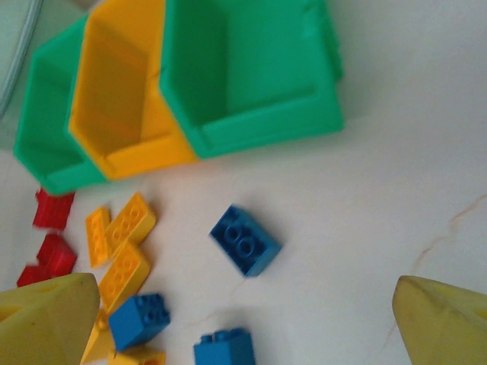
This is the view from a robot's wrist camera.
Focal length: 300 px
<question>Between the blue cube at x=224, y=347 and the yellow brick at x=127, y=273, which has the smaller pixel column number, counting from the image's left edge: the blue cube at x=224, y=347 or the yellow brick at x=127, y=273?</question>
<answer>the yellow brick</answer>
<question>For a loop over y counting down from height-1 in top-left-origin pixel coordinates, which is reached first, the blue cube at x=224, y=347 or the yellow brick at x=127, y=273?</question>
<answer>the blue cube</answer>
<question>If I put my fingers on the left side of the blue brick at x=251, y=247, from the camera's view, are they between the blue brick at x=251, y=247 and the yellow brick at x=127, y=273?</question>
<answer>yes</answer>
